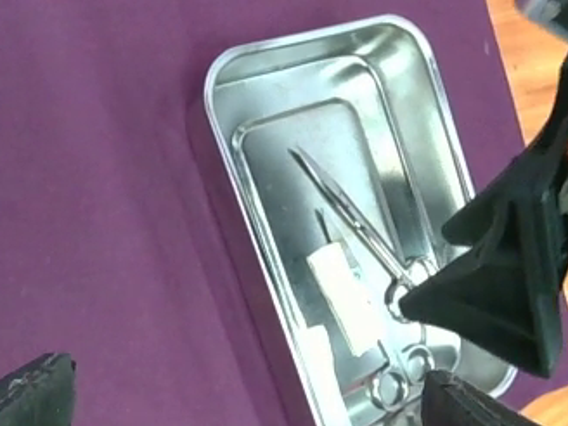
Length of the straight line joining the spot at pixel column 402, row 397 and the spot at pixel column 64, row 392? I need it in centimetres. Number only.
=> 32.3
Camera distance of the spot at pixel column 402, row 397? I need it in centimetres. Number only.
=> 42.6
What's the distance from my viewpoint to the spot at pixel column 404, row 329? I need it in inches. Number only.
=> 17.3
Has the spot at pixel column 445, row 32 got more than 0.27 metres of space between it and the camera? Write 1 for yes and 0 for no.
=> 1
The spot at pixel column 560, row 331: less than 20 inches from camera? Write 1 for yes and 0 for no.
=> 1
